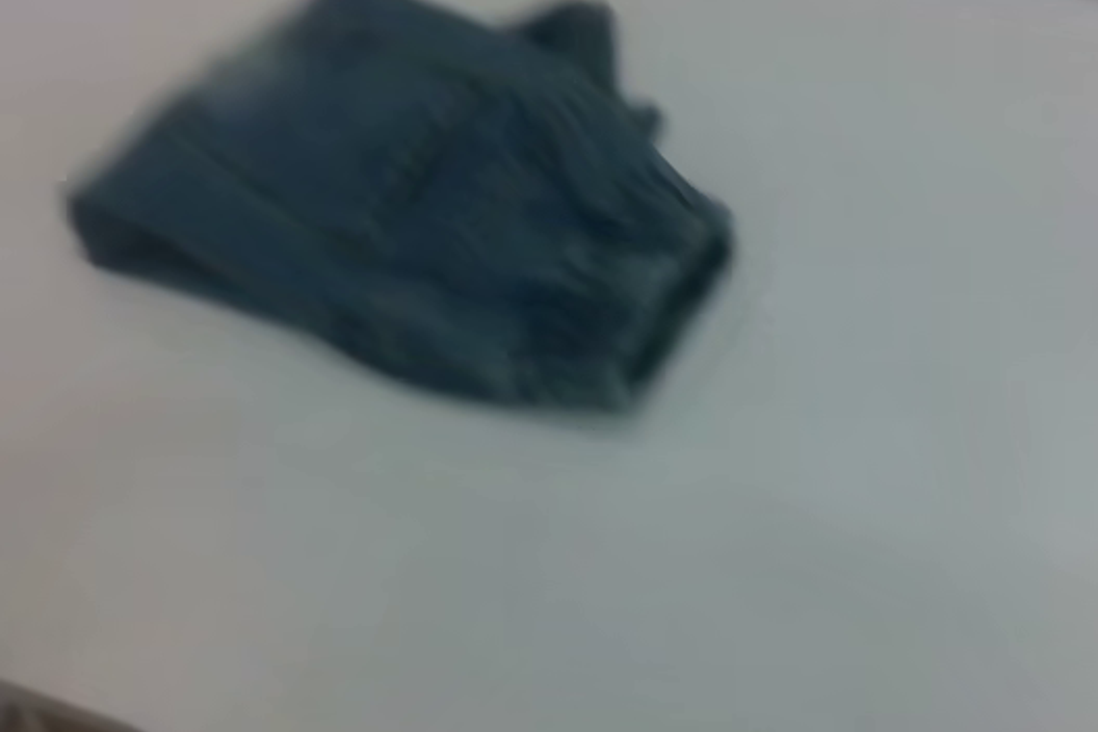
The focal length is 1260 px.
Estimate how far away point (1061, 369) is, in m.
0.565
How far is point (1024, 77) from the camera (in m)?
0.686
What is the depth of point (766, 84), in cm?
68.5
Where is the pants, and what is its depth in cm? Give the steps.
Location: (414, 211)
Endpoints: (202, 79), (717, 276)
Span in pixels = sqrt((717 - 202)^2 + (276 - 79)^2) = 551 px
Real span ≈ 26.9 cm
Distance from the camera = focal length * real span / span in pixels = 1260 * 26.9 / 551 = 61.5 cm
